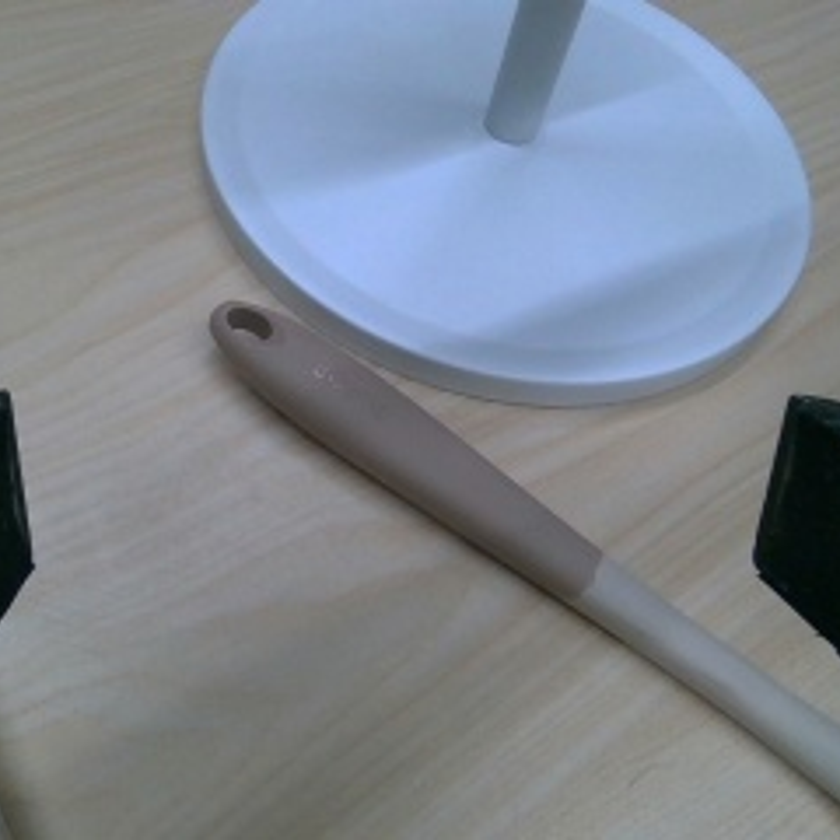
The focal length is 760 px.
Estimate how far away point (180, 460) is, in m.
0.20
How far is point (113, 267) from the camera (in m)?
0.23
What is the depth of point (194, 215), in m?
0.24
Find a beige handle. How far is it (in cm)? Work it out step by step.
Pixel: (341, 404)
Endpoints: (214, 312), (590, 581)
Span in the image = √((590 - 214)² + (581 - 312)²) = 462 px
Physical span ≈ 11.8 cm
Depth = focal length × physical span / span in the image = 760 × 11.8 / 462 = 19.4 cm
